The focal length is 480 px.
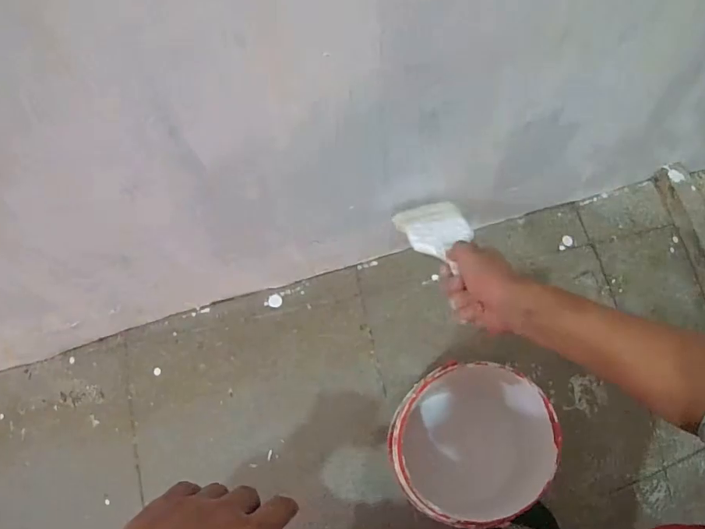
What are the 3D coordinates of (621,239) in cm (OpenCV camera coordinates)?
(46.3, -4.5, 73.4)

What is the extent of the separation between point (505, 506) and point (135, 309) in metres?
0.600

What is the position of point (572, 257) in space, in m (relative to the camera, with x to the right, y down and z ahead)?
(0.361, -0.012, 0.730)

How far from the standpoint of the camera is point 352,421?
64.7 cm

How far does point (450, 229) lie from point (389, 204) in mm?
87

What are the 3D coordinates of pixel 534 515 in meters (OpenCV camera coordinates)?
(0.244, 0.341, 0.550)

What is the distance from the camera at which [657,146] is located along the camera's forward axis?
0.662 metres

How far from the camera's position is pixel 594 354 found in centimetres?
35.5

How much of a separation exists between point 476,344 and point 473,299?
9.71 inches

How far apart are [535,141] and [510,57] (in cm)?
17.5

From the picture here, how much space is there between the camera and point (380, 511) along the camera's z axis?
0.587 m

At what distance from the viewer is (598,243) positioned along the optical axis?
0.734 m

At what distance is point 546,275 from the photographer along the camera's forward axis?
720 mm

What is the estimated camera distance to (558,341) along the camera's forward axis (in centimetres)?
38.6

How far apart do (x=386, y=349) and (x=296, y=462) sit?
212 millimetres

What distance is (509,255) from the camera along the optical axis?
73.5 centimetres

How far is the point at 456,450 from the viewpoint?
0.609 meters
